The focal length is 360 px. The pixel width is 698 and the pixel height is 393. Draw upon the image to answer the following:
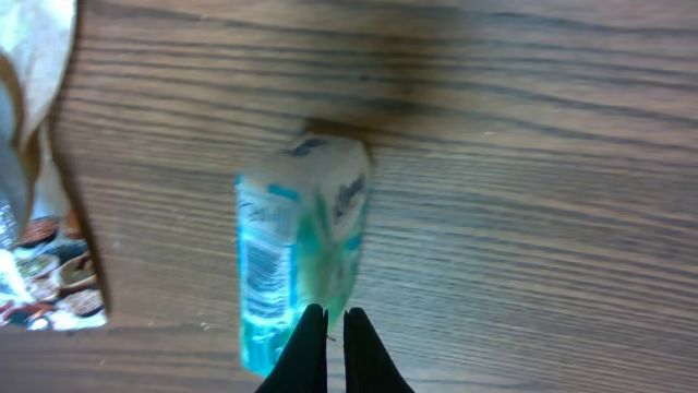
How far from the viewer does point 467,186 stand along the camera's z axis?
13.2cm

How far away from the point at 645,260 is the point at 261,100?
0.156m

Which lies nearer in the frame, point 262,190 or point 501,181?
point 262,190

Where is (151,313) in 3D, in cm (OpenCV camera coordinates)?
(-10.7, 6.5, 19.2)

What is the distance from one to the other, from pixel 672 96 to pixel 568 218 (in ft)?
0.159

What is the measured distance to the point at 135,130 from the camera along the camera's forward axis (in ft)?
0.484

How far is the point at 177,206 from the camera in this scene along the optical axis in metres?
0.159

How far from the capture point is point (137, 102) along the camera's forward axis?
14.2cm

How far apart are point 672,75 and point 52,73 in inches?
8.40

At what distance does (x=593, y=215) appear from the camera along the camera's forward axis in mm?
128

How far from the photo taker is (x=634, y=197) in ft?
0.403

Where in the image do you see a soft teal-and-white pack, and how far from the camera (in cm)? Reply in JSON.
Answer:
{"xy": [300, 240], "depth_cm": 9.2}

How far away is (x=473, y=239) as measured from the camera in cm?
14.0

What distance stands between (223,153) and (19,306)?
138 mm

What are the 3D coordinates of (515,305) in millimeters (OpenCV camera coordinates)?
(72, 47, 149)

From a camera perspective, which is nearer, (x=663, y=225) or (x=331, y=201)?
(x=331, y=201)

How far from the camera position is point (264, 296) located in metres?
0.101

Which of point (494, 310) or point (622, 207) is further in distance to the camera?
point (494, 310)
